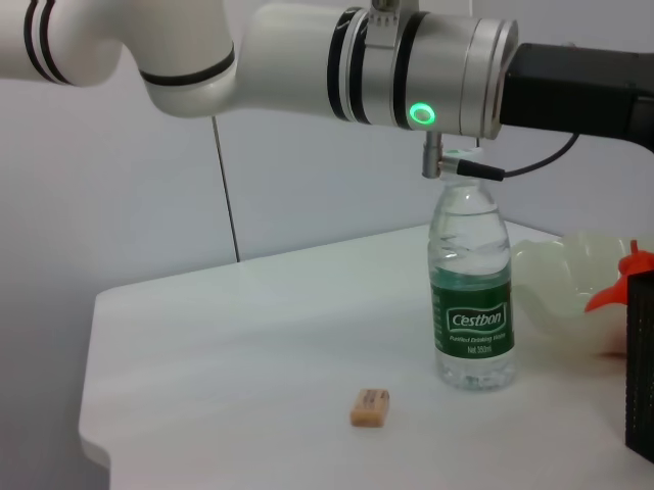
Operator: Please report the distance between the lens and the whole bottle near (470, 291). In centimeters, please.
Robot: 44.5 cm
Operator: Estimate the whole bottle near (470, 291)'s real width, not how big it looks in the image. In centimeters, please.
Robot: 5.8 cm
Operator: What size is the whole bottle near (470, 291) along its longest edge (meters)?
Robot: 0.155 m
